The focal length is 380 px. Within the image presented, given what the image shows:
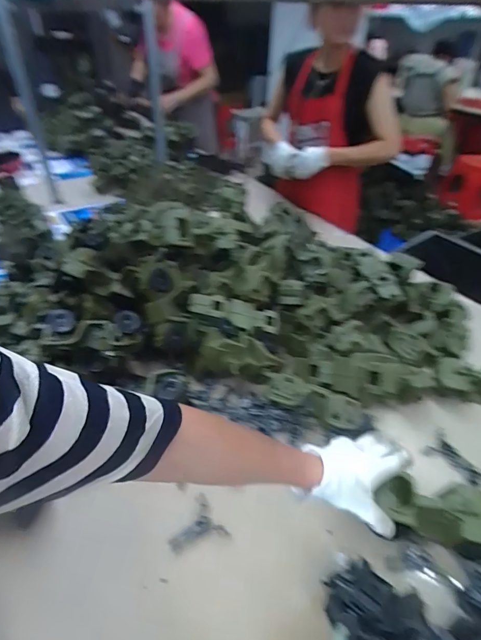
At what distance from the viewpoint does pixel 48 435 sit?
26.4cm

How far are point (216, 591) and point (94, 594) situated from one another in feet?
0.520

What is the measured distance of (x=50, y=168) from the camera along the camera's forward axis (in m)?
1.561

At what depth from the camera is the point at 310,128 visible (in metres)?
1.271

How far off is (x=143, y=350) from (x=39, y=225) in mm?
672

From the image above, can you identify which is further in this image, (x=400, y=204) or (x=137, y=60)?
(x=400, y=204)

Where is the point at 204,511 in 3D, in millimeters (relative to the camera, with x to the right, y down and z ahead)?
(-54, 286, 573)

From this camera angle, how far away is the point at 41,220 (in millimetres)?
1172

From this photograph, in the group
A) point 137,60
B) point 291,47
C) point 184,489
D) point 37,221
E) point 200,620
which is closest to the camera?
point 200,620

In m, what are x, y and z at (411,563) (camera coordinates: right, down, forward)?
(0.237, 0.339, 0.539)

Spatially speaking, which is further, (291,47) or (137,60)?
(137,60)

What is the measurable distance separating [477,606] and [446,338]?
0.484 metres

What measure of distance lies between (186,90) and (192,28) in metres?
0.364

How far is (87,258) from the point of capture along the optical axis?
2.475ft

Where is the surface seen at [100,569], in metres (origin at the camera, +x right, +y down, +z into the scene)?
(-0.190, 0.338, 0.520)

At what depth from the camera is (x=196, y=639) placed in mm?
478

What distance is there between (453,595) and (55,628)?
0.506 meters

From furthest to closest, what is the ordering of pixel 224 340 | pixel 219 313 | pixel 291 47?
pixel 291 47, pixel 219 313, pixel 224 340

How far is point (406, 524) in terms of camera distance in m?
0.524

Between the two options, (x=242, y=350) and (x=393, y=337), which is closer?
(x=242, y=350)

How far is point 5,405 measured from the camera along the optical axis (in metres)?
0.245

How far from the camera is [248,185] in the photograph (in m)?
1.672

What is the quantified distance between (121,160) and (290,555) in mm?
1445
